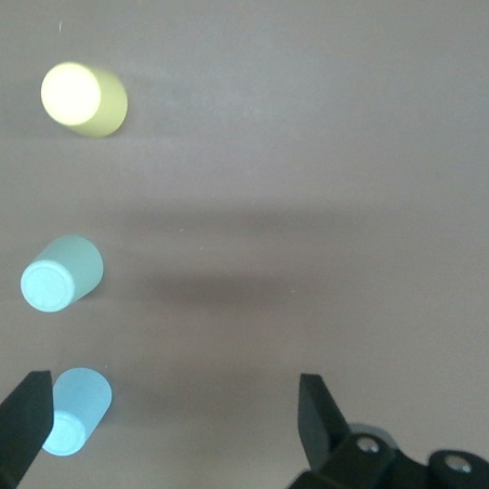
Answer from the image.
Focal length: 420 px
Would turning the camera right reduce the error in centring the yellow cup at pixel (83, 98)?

no

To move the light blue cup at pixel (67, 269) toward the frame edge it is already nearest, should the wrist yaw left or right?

right

